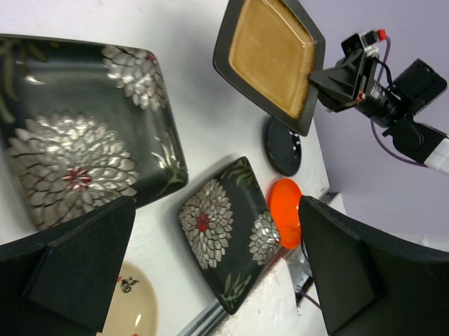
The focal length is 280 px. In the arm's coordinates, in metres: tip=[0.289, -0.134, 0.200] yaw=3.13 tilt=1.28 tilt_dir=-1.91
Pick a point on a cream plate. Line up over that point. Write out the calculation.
Cream plate: at (133, 309)
Where the gripper would land: (75, 220)
Offset right in the picture: about 0.075 m
Offset up in the picture: about -0.097 m
Picture right, in the arm's axes = (cos(yaw), sin(yaw)) = (cos(3.13), sin(3.13)) = (-1.000, 0.012)
Picture up, in the arm's axes = (-sin(yaw), cos(yaw)) = (-0.012, -1.000)
Move = offset right * picture right + offset up * picture up = 0.075 * (-1.000, 0.012) + (-0.097) * (-0.012, -1.000) = (-0.074, 0.098) m
New position = tip + move = (0.289, -0.134) + (-0.074, 0.098) = (0.215, -0.036) m
Distance to move = sqrt((-0.074)^2 + 0.098^2) = 0.123 m
Lined up already (within 0.02 m)? 0.123 >= 0.02, so no
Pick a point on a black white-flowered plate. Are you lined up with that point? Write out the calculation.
Black white-flowered plate: at (226, 222)
Where the gripper would land: (75, 220)
Offset right in the picture: about 0.231 m
Offset up in the picture: about 0.011 m
Picture right, in the arm's axes = (cos(yaw), sin(yaw)) = (cos(3.13), sin(3.13)) = (-1.000, 0.012)
Picture up, in the arm's axes = (-sin(yaw), cos(yaw)) = (-0.012, -1.000)
Move = offset right * picture right + offset up * picture up = 0.231 * (-1.000, 0.012) + 0.011 * (-0.012, -1.000) = (-0.231, -0.008) m
New position = tip + move = (0.289, -0.134) + (-0.231, -0.008) = (0.058, -0.142) m
Distance to move = sqrt((-0.231)^2 + (-0.008)^2) = 0.231 m
Lined up (within 0.02 m)? 0.231 >= 0.02, so no
